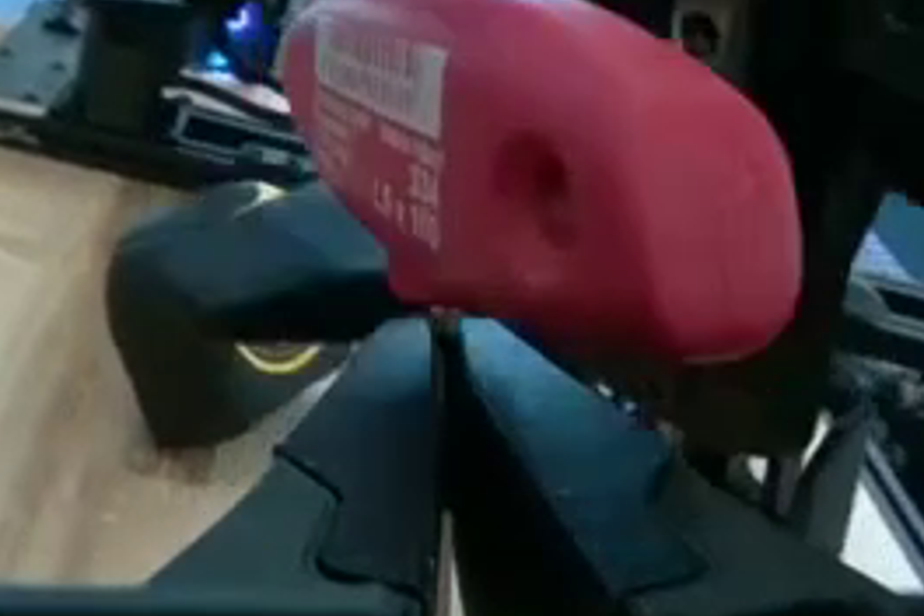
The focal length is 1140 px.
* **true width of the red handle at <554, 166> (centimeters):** 2.5
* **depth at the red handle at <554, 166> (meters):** 0.086
